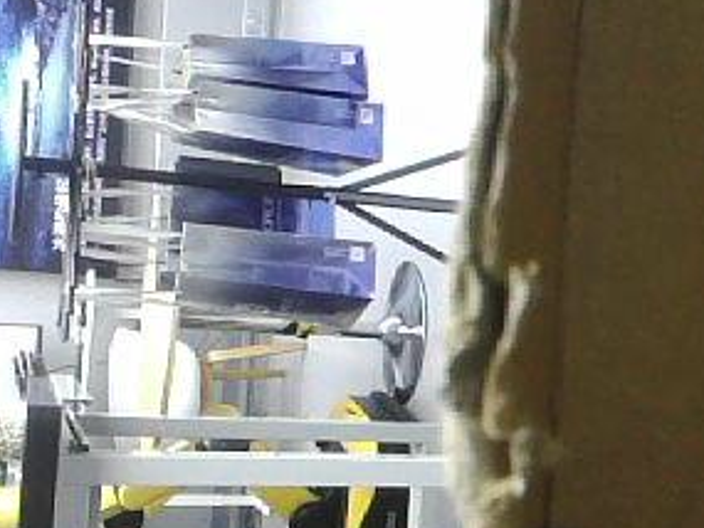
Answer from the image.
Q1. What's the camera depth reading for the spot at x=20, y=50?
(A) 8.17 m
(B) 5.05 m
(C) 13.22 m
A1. B

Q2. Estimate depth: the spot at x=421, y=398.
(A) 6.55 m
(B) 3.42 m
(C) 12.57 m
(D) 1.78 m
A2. B

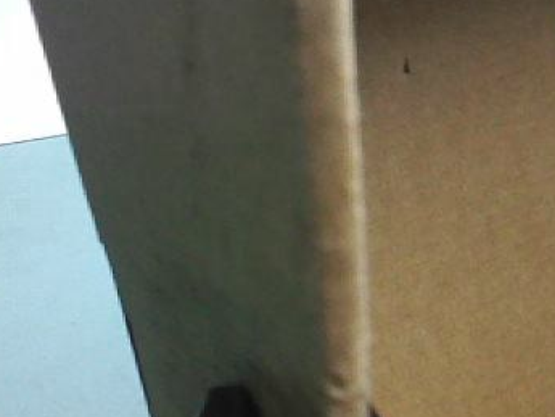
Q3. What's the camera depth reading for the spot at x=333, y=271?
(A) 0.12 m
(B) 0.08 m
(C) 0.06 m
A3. B

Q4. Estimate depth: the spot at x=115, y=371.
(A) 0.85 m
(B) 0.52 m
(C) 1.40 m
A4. B

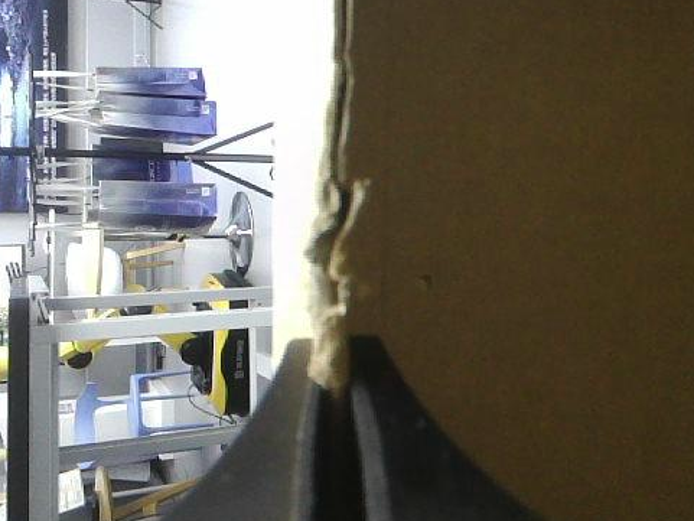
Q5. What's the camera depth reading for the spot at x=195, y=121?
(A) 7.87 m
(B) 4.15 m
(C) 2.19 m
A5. C

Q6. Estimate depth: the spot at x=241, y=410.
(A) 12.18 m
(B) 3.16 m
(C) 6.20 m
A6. B

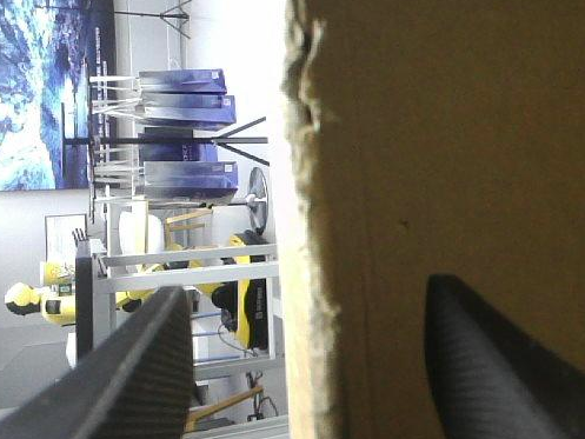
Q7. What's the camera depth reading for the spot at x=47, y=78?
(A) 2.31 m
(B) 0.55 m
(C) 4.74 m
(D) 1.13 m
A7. C

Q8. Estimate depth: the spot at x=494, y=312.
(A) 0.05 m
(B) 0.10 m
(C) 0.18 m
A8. B

